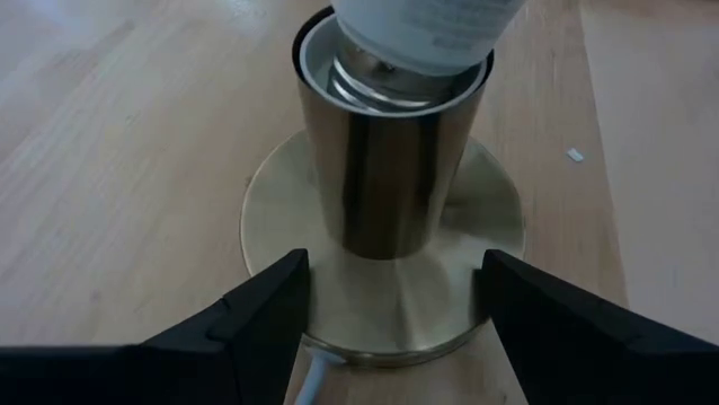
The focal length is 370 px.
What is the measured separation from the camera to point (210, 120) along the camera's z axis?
0.176 meters

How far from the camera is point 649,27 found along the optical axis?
0.676ft

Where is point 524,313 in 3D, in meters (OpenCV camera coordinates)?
(0.038, 0.026, 0.083)

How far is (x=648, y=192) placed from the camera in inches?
5.83

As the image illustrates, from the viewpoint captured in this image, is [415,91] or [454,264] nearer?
[415,91]

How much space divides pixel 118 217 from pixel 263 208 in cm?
6.6

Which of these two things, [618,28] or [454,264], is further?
[618,28]

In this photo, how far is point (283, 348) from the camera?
0.271ft

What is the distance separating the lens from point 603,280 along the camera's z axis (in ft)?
0.426

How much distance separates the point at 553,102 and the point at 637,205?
0.200 feet

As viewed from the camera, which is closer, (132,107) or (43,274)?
(43,274)

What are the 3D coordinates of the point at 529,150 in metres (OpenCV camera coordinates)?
(0.075, -0.023, 0.160)

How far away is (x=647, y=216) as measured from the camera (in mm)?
143

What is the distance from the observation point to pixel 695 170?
6.03 inches

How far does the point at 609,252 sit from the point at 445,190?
82 mm

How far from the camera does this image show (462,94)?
0.074 metres

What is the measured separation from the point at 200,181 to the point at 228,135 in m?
0.027

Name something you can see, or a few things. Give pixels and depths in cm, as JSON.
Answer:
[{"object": "disc", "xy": [495, 213], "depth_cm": 13.0}]
